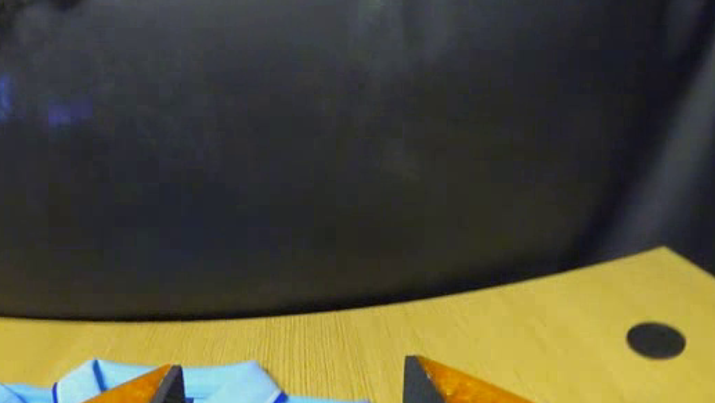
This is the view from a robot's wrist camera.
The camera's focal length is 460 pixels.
(1) Which one is more in the foreground, the spot at (628, 234) or the spot at (25, 28)?
Solution: the spot at (25, 28)
(2) Which one is more in the foreground, the spot at (339, 389) or the spot at (219, 262)?
Solution: the spot at (339, 389)
(3) Range to the spot at (658, 115)? No need to be exact. Say it as you would aloud.
Solution: four hundred nineteen millimetres
(4) Compute the depth of the spot at (541, 225) in camera coordinates. No need to be exact. Say it as you would aloud.
Solution: four hundred nineteen millimetres
(5) The spot at (428, 248) is how far from the camera? No need to be exact. Say it as you would aloud.
Solution: three hundred ninety-three millimetres
(6) If you stretched a string from the spot at (219, 262) straight to the spot at (541, 225), how long would it be? No need to be exact. Say it as you would aloud.
Solution: three hundred ten millimetres
